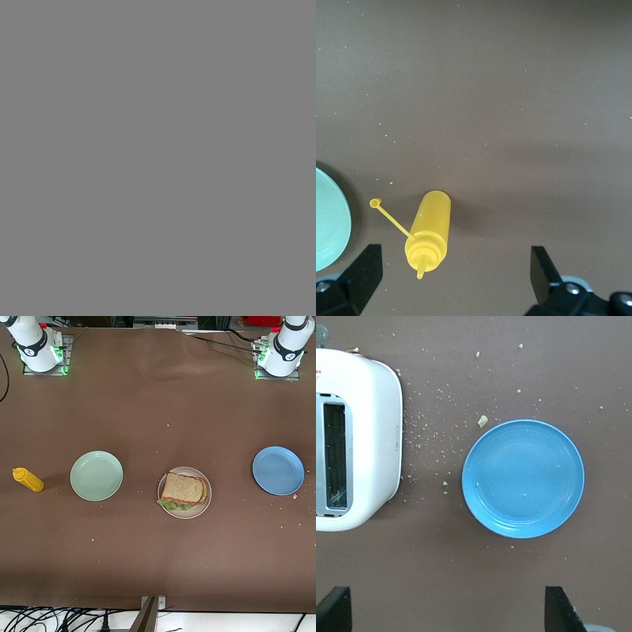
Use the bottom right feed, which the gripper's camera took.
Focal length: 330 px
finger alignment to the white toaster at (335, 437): 0.159 m left, 0.080 m up
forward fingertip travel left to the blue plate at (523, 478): 0.390 m
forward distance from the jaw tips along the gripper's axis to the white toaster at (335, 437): 0.255 m
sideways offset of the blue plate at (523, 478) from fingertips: 0.100 m right
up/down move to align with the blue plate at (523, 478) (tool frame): 0.012 m up
